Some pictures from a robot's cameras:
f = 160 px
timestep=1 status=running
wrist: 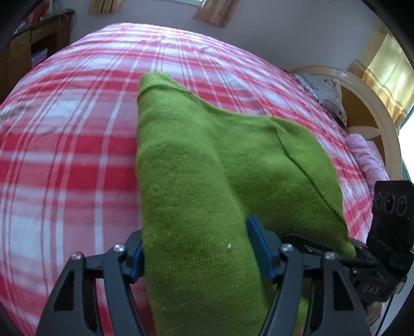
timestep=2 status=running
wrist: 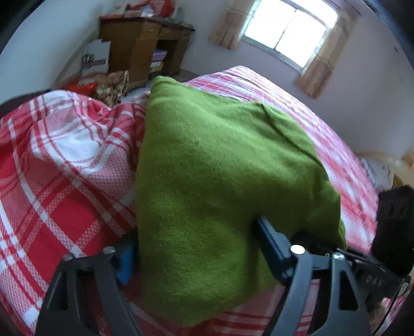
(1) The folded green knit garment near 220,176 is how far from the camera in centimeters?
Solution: About 9.6 centimetres.
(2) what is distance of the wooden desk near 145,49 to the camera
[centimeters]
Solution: About 104.7 centimetres.
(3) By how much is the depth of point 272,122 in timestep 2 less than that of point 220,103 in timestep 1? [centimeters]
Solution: 9.8 centimetres.
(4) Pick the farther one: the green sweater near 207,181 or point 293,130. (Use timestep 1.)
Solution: Point 293,130.
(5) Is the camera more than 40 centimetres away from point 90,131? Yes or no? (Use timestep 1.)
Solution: No.
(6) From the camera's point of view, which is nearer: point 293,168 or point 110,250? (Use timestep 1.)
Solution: Point 110,250.
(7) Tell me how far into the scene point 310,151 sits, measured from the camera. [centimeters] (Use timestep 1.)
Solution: About 14.4 centimetres.
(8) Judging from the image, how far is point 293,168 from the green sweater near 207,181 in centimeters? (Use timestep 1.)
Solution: About 8.5 centimetres.
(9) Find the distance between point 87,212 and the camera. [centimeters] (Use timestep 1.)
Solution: About 10.7 centimetres.
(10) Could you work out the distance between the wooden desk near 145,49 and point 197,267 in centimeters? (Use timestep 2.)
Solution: About 164.7 centimetres.
